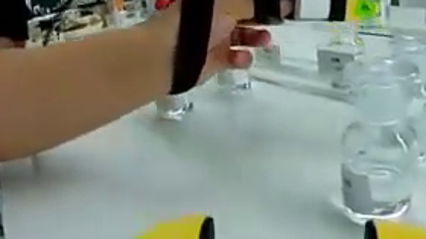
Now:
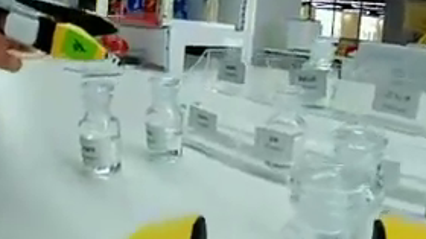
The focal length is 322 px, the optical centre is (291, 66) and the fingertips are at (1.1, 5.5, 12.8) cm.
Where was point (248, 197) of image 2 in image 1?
[314, 115]
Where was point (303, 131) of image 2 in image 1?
[362, 50]
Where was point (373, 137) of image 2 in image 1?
[425, 41]
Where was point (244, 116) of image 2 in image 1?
[305, 44]
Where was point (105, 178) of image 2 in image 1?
[180, 118]
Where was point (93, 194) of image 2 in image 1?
[169, 136]
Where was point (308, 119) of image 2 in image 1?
[366, 38]
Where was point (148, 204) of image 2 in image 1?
[222, 137]
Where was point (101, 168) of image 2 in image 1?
[174, 110]
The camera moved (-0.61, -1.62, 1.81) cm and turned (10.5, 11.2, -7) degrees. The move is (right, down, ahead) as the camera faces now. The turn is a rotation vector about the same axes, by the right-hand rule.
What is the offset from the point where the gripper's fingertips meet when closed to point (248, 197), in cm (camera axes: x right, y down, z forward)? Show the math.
Same point in image 1: (314, 115)
Lens distortion: too large to triangulate
Depth ≈ 28.5 cm
Right of the camera ≈ -4.0 cm
Down from the camera ≈ 12.4 cm
Offset = (right, down, depth) − fingertips = (-4.0, 12.4, 28.5) − (1.1, 5.5, 12.8) = (-5.1, 6.9, 15.7) cm
If I closed now, would that point be between the fingertips? no
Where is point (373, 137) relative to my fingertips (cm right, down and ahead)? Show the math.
Same point in image 1: (425, 41)
Lens distortion: too large to triangulate
Depth ≈ 21.1 cm
Right of the camera ≈ 5.6 cm
Down from the camera ≈ 4.9 cm
Offset = (right, down, depth) − fingertips = (5.6, 4.9, 21.1) − (1.1, 5.5, 12.8) = (4.5, -0.6, 8.3) cm
If I closed now, would that point be between the fingertips? no
